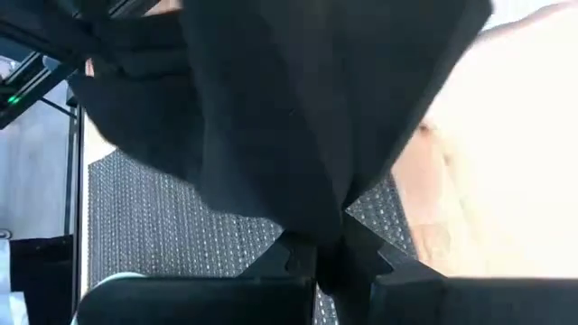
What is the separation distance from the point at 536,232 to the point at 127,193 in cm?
35.8

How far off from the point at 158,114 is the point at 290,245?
131mm

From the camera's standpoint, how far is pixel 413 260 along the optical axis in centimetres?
6.5

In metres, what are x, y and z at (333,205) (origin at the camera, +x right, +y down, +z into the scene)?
(0.014, 0.013, 0.092)

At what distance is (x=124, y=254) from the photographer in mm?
312

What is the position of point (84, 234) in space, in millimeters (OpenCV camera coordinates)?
(-254, 86, 358)

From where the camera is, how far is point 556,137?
154 millimetres

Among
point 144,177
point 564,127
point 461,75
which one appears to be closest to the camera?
point 564,127

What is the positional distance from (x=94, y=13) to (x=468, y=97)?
0.207 m

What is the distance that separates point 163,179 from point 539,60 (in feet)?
1.032

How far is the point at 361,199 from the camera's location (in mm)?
199

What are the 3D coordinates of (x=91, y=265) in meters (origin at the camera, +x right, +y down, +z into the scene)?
(-0.232, 0.119, 0.338)

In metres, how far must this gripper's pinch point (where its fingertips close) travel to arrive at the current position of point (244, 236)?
0.145

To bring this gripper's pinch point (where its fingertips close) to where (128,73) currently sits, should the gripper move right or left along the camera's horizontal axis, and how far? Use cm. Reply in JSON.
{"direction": "left", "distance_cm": 9.5}

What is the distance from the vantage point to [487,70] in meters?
0.175

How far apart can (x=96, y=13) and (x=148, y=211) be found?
0.215 meters

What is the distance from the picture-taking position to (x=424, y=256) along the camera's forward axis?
174mm

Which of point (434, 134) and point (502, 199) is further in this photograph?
point (434, 134)

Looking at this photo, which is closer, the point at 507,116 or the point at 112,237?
the point at 507,116

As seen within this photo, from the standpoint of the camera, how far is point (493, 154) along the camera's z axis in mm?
166

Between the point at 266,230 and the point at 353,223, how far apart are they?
153 mm

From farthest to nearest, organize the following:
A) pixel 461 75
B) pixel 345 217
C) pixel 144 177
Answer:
pixel 144 177 → pixel 461 75 → pixel 345 217

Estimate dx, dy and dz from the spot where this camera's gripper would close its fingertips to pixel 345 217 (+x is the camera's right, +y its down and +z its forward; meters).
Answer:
(0.007, -0.002, -0.018)

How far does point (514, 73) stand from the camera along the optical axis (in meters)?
0.168

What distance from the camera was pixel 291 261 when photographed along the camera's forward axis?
6.3cm

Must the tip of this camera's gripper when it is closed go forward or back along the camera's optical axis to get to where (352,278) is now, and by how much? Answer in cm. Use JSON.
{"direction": "back", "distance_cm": 4.0}
